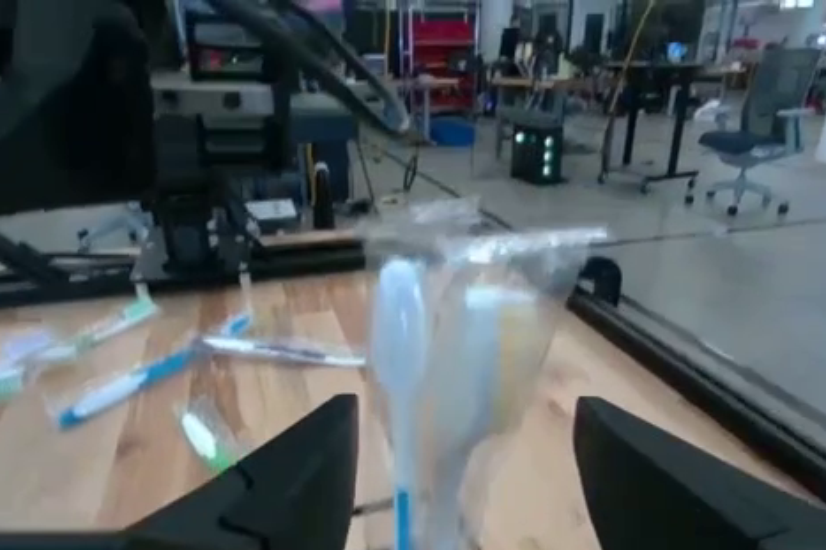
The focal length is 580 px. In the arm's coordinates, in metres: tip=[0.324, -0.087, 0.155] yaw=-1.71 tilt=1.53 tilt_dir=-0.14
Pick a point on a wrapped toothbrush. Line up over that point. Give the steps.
Wrapped toothbrush: at (416, 370)
Going straight down, the gripper lands at: (467, 418)
Gap right in the picture ≈ -0.009 m
Gap up in the picture ≈ 0.013 m
Picture right, in the arm's axes = (cos(yaw), sin(yaw)) = (cos(-1.71), sin(-1.71)) = (-0.139, -0.990)
Picture up, in the arm's axes = (-sin(yaw), cos(yaw)) = (0.990, -0.139)
Move = gap right × picture right + gap up × picture up = -0.009 × (-0.139, -0.990) + 0.013 × (0.990, -0.139) = (0.014, 0.007) m
Target = tip + move = (0.324, -0.087) + (0.014, 0.007) = (0.338, -0.080) m
Length of the move = √(0.014² + 0.007²) = 0.016 m
Lined up to begin with (within 0.02 m)? 0.016 < 0.02, so yes
